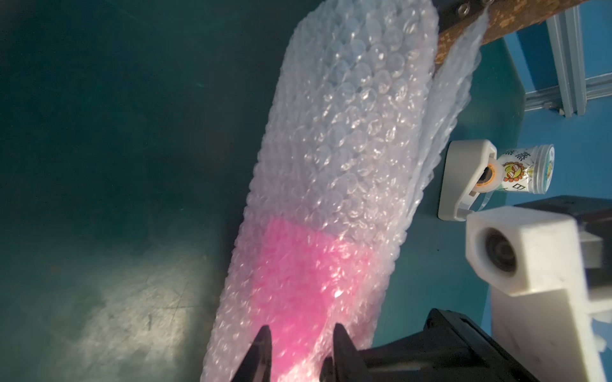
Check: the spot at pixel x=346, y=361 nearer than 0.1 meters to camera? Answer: yes
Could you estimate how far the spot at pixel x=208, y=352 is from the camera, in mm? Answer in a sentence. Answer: Relative to the camera, the spot at pixel x=208, y=352 sits at a depth of 139 millimeters.
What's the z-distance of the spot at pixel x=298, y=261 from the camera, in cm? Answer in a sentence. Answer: Relative to the camera, the spot at pixel x=298, y=261 sits at a depth of 11 centimeters.
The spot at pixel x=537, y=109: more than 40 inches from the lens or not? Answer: no
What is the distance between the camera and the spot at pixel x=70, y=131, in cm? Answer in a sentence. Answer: From the viewpoint of this photo, the spot at pixel x=70, y=131 is 11 centimeters away.
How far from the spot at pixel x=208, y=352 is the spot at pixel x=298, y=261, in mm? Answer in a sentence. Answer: The spot at pixel x=298, y=261 and the spot at pixel x=208, y=352 sit about 92 millimeters from each other.
